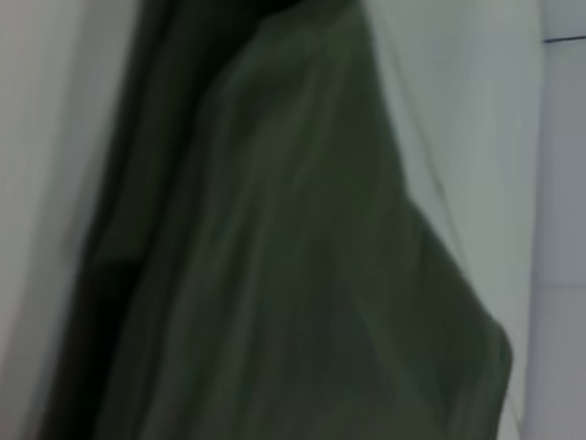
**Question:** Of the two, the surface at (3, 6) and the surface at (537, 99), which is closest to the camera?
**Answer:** surface at (3, 6)

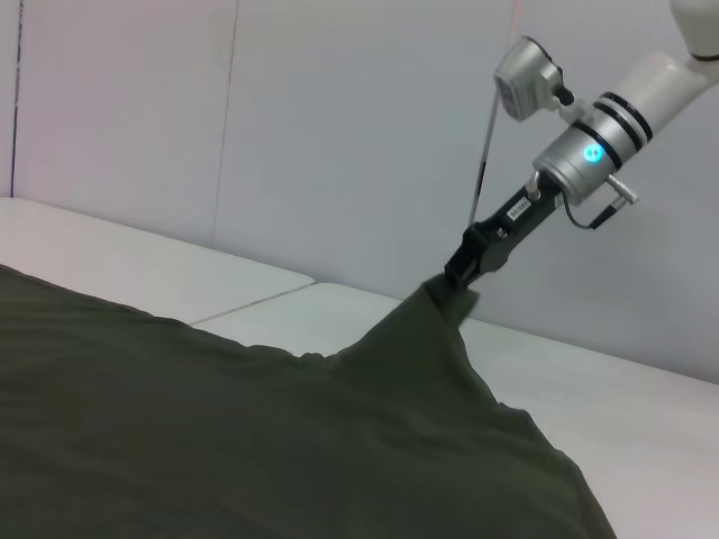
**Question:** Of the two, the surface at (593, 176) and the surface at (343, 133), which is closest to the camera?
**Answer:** surface at (593, 176)

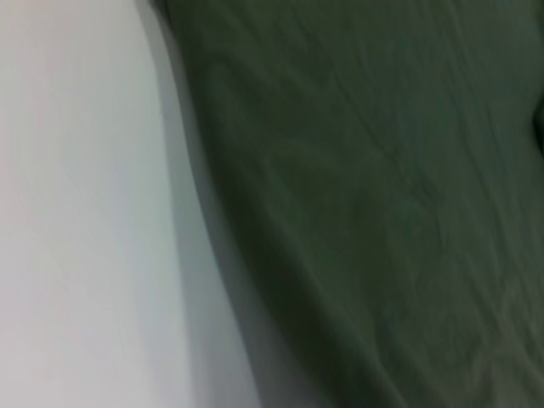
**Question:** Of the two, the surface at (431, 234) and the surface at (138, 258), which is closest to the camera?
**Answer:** surface at (138, 258)

